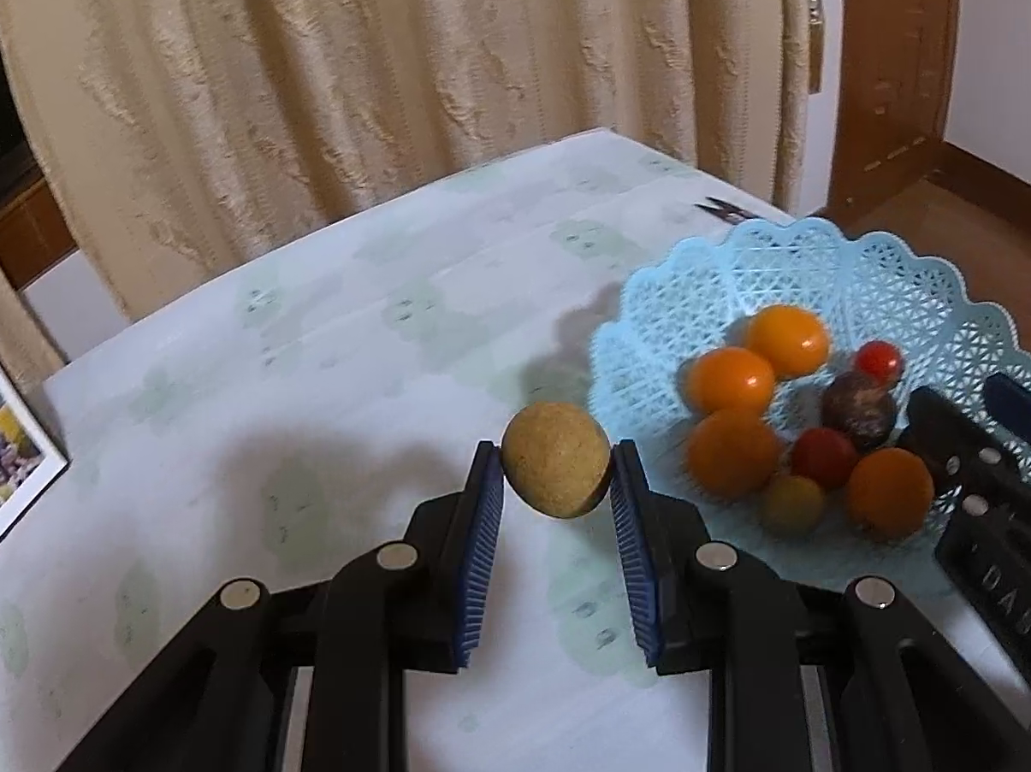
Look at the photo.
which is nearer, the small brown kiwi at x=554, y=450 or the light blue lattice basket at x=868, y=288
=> The small brown kiwi
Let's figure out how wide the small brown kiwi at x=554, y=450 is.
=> About 2 centimetres
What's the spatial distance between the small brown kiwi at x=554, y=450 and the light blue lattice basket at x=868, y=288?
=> About 23 centimetres
